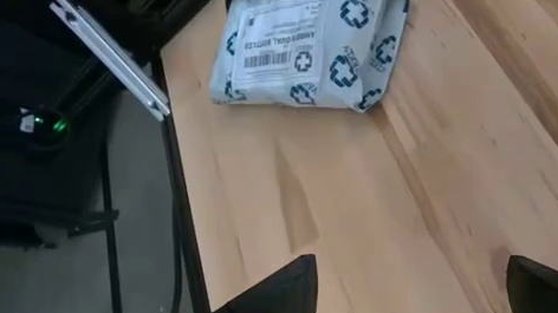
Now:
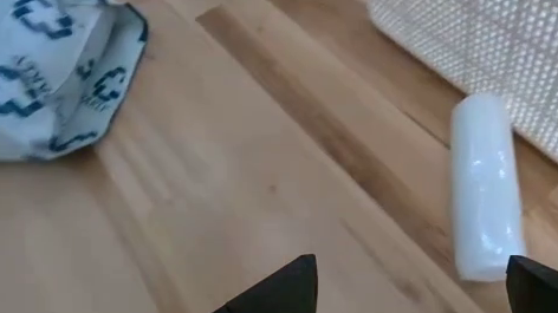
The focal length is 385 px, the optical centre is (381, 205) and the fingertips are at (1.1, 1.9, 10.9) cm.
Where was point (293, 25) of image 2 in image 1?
out of view
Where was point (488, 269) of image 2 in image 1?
out of view
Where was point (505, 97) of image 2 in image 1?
out of view
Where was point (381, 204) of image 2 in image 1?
out of view
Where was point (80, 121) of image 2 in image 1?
[370, 79]
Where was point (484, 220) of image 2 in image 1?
out of view
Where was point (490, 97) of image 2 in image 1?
out of view
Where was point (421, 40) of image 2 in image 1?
out of view
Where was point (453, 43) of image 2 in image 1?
out of view
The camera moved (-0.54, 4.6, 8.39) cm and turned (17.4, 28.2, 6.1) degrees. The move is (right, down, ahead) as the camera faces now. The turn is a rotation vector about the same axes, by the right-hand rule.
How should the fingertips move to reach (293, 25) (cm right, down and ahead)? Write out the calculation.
Match in image 1: out of view, so can't triangulate
Estimated depth ~ 23.4 cm
Right of the camera = (x - centre x) * depth / focal length = (293 - 381) * 23.4 / 385 = -5.3 cm
Down from the camera = (y - centre y) * depth / focal length = (25 - 205) * 23.4 / 385 = -10.9 cm
From the fingertips = (right, down, depth) - fingertips = (-5.3, -10.9, 23.4) - (1.1, 1.9, 10.9) = (-6.4, -12.8, 12.5) cm
Between the fingers? no
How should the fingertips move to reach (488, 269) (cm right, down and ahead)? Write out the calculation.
Match in image 1: out of view, so can't triangulate
Estimated depth ~ 13.7 cm
Right of the camera = (x - centre x) * depth / focal length = (488 - 381) * 13.7 / 385 = 3.8 cm
Down from the camera = (y - centre y) * depth / focal length = (269 - 205) * 13.7 / 385 = 2.3 cm
From the fingertips = (right, down, depth) - fingertips = (3.8, 2.3, 13.7) - (1.1, 1.9, 10.9) = (2.7, 0.4, 2.8) cm
Between the fingers? no
